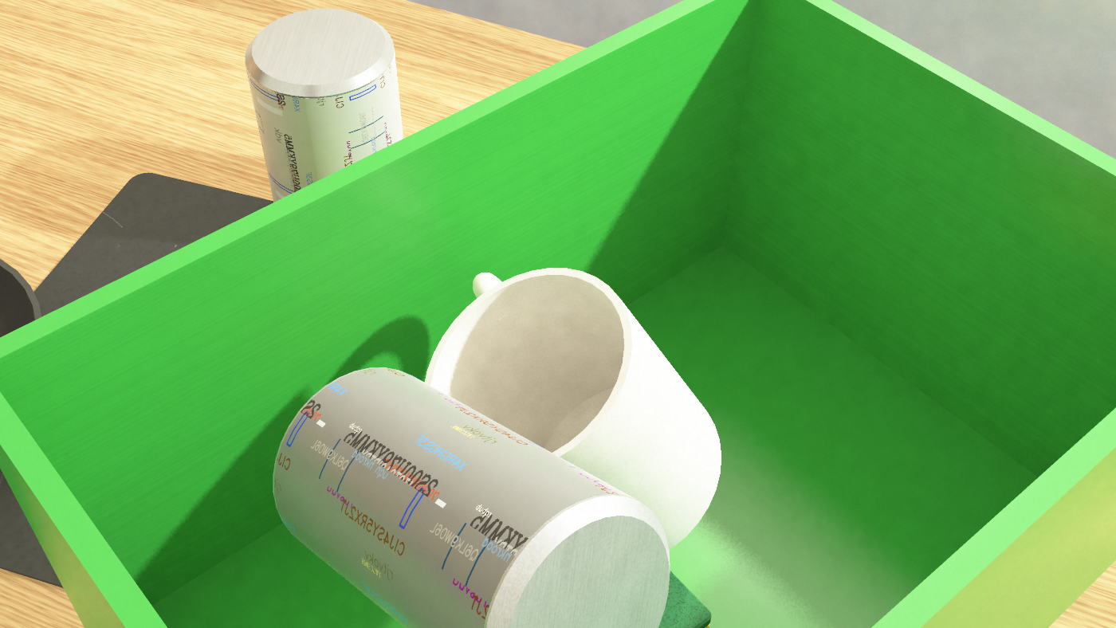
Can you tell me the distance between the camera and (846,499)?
0.57 m

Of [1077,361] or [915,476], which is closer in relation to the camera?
[1077,361]

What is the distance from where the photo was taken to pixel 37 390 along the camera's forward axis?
0.42m

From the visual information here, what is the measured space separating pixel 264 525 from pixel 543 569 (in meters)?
0.26

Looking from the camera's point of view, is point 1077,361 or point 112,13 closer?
point 1077,361

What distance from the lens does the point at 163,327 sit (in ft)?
1.44

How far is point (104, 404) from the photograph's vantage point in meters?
0.44

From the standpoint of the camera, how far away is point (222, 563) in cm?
53.9

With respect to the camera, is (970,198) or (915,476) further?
(915,476)

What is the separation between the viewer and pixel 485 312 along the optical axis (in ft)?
1.55

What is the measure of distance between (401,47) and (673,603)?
0.46 meters

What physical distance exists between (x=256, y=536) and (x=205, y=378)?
0.357ft

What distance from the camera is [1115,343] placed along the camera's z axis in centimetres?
50.5

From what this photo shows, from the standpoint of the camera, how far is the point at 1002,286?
0.54 meters

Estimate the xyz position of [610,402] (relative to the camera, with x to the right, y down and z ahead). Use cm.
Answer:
(1.8, 3.0, 41.8)

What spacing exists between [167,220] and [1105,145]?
25.29 inches

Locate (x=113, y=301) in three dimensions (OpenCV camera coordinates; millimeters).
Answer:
(-149, -4, 416)

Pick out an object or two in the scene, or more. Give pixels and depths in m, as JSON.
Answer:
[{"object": "mug", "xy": [564, 374], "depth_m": 0.516}]
